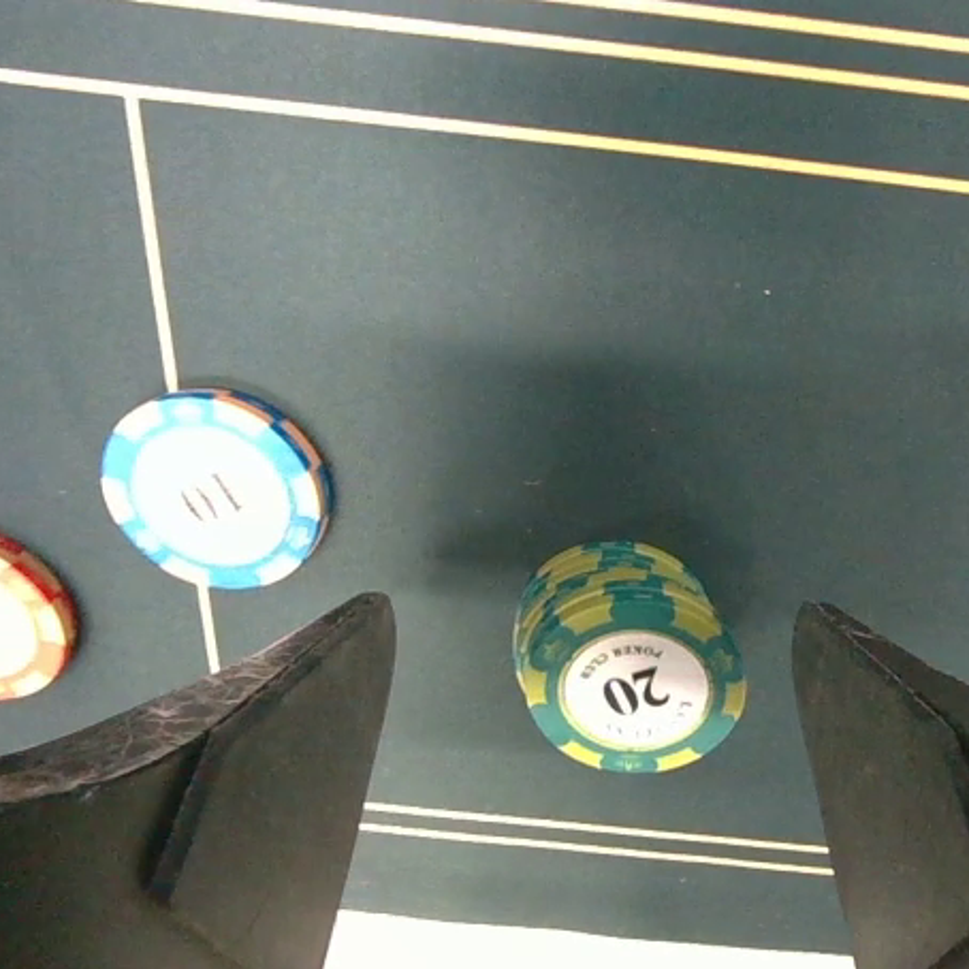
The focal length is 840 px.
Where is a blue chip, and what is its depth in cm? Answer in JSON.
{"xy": [214, 481], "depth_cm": 15.2}
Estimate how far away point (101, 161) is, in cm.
13.3
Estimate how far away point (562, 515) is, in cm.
16.1
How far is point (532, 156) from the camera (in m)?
0.13
